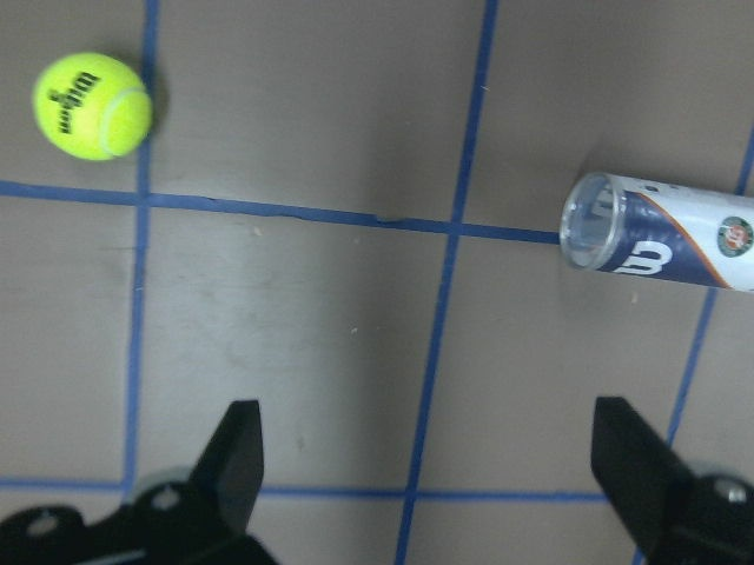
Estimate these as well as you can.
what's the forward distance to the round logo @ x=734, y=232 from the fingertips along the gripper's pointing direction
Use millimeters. About 252 millimeters.
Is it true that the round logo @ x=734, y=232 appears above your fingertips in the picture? Yes.
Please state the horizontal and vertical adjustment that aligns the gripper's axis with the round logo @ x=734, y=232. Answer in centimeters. Shift 23.3 centimeters to the right and 2.3 centimeters up.
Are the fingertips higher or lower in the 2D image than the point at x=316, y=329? The fingertips are lower in the 2D image.
